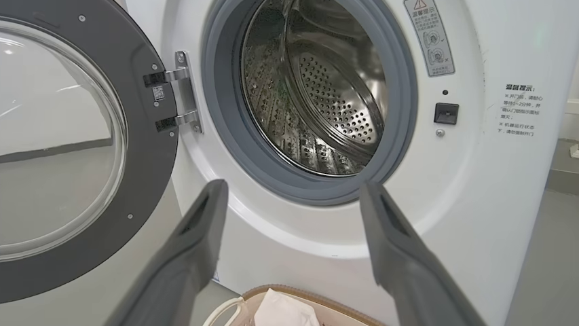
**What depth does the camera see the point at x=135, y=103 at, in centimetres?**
51.8cm

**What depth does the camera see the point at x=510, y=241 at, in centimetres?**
36.4cm

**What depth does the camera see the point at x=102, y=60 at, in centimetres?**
47.0cm

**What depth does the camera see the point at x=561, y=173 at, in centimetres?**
103.3cm

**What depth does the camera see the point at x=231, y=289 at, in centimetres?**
76.3cm

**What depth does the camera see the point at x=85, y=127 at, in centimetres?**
47.3cm

